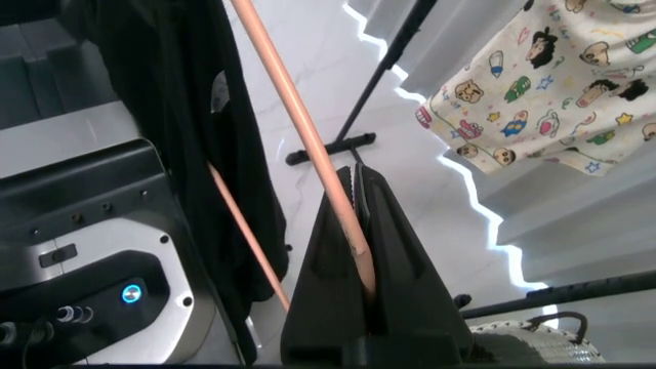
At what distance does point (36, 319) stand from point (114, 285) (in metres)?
0.057

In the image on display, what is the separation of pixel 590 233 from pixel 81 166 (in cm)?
144.8

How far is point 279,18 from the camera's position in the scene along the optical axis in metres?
1.473

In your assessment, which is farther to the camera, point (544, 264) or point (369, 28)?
point (369, 28)

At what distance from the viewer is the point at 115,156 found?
30.9 cm

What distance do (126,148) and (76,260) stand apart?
10.9 cm

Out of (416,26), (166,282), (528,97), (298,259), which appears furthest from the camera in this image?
(298,259)

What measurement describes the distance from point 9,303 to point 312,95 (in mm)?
1207

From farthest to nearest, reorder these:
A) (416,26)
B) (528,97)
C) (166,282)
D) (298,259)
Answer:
1. (298,259)
2. (416,26)
3. (528,97)
4. (166,282)

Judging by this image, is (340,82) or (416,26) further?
(340,82)

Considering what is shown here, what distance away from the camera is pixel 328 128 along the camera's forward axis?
1.308 meters

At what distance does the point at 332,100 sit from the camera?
1375 millimetres

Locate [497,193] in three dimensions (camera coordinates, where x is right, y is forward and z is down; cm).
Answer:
(75.0, 142.1, 4.7)

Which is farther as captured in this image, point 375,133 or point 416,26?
point 375,133

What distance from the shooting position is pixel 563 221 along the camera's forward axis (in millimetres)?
1203

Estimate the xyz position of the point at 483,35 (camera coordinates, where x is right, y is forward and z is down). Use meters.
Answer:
(0.643, 1.325, -0.598)

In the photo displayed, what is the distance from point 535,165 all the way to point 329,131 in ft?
2.609

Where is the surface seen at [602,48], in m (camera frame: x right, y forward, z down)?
(0.404, 0.471, -0.194)

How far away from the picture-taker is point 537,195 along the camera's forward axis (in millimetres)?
1272

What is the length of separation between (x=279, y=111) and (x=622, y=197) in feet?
3.950

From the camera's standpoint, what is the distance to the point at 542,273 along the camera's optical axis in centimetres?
129.5

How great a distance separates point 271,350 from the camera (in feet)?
2.332

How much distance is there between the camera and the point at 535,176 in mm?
1260
